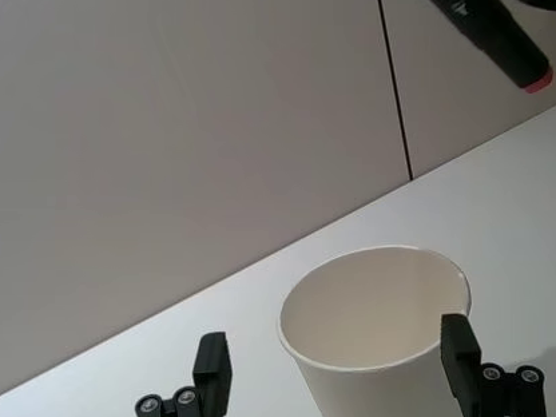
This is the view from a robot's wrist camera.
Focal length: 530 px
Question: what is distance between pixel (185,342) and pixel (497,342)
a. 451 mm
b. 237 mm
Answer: b

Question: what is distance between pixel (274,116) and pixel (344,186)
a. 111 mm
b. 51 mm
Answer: a

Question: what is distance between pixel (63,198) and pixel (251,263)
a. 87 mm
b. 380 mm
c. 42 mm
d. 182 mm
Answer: d

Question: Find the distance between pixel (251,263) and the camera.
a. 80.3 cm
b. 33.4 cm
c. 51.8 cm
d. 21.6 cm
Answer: c

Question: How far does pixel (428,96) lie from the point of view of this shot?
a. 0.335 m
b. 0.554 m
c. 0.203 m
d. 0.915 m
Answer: b

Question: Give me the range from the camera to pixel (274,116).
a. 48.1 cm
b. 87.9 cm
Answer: a

